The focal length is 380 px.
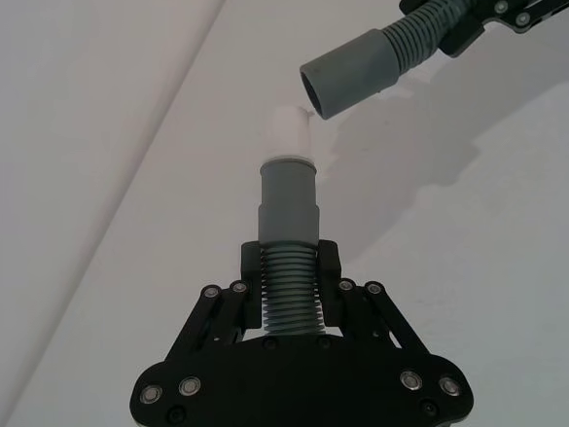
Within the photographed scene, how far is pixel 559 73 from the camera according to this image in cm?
24.9

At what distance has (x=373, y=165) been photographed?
0.26 m

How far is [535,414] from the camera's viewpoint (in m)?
0.18

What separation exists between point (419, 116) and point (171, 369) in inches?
9.08

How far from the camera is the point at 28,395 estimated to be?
25.7 centimetres

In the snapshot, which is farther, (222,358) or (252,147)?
(252,147)

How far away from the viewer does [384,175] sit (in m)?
0.25

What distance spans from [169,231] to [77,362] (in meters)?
0.11

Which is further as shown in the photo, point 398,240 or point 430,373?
point 398,240

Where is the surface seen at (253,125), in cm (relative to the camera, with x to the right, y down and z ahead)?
(-2.4, -6.8, 29.8)

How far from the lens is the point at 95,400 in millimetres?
242

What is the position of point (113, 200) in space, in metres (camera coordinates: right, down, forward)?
(-0.139, -0.010, 0.306)

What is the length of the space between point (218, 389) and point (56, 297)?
0.25 m

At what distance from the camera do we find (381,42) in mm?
139

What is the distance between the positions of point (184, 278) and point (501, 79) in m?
0.25

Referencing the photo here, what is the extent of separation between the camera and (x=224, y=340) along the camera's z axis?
11.5 cm

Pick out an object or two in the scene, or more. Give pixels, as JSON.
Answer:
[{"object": "white-tipped cuff", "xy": [290, 131]}]

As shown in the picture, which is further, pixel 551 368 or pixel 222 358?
pixel 551 368
